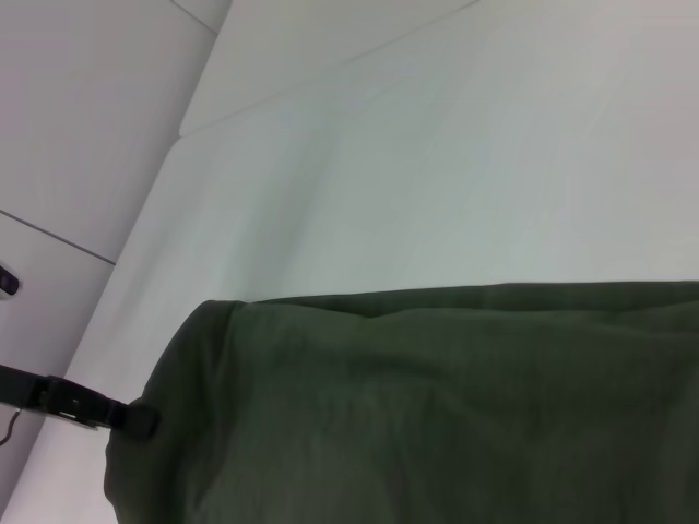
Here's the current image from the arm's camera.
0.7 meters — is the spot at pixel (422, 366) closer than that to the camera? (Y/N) Y.
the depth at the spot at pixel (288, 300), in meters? Roughly 0.521 meters.
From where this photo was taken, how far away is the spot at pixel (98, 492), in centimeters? Roughly 64.3 centimeters.
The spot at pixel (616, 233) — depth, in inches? Roughly 13.2 inches.
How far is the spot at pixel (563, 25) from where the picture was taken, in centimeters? Roughly 43.6 centimeters.
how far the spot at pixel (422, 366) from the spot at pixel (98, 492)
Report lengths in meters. Roughly 0.426 meters.
